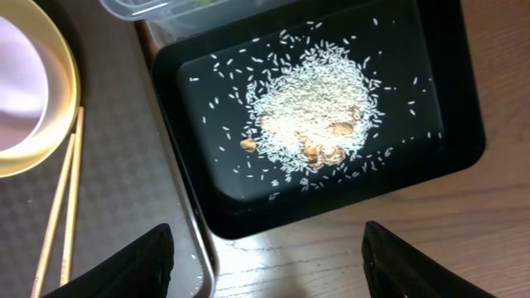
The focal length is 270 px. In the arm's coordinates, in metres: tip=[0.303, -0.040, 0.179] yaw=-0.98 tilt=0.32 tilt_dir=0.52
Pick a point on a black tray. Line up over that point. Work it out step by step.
Black tray: pixel (416, 36)
Spot straight below the gripper: (259, 160)
Offset right in the picture: about 0.158 m
Offset up in the picture: about 0.128 m
Picture right, in the arm's axes = (cos(yaw), sin(yaw)) = (cos(-0.98), sin(-0.98)) = (0.557, -0.830)
Picture up, in the arm's axes = (-sin(yaw), cos(yaw)) = (0.830, 0.557)
Move = offset right * picture right + offset up * picture up = 0.158 * (0.557, -0.830) + 0.128 * (0.830, 0.557) = (0.194, -0.060) m
New position = tip + move = (0.303, -0.040) + (0.194, -0.060) = (0.497, -0.100) m
Length of the move = sqrt(0.194^2 + (-0.060)^2) = 0.203 m
Already lined up (within 0.02 m)? 0.203 >= 0.02, so no
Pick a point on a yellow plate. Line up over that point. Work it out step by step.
Yellow plate: pixel (19, 161)
Spot straight below the gripper: (259, 160)
Offset right in the picture: about -0.246 m
Offset up in the picture: about 0.000 m
Picture right, in the arm's axes = (cos(yaw), sin(yaw)) = (cos(-0.98), sin(-0.98)) = (0.557, -0.830)
Picture up, in the arm's axes = (-sin(yaw), cos(yaw)) = (0.830, 0.557)
Move = offset right * picture right + offset up * picture up = -0.246 * (0.557, -0.830) + 0.000 * (0.830, 0.557) = (-0.137, 0.204) m
New position = tip + move = (0.303, -0.040) + (-0.137, 0.204) = (0.166, 0.164) m
Length of the move = sqrt((-0.137)^2 + 0.204^2) = 0.246 m
Already lined up (within 0.02 m)? 0.246 >= 0.02, so no
